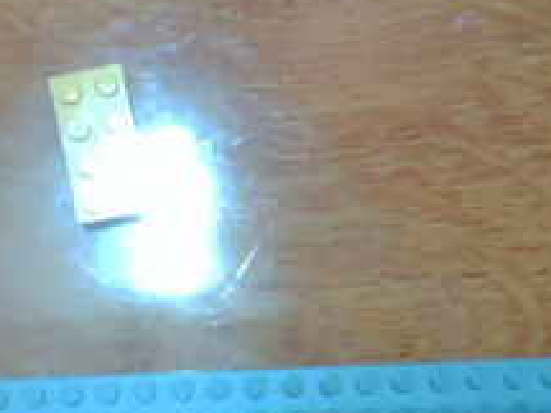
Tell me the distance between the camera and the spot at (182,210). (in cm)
25.3 centimeters
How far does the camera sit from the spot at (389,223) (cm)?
25.6 centimeters
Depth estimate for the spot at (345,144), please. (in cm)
25.8 centimeters
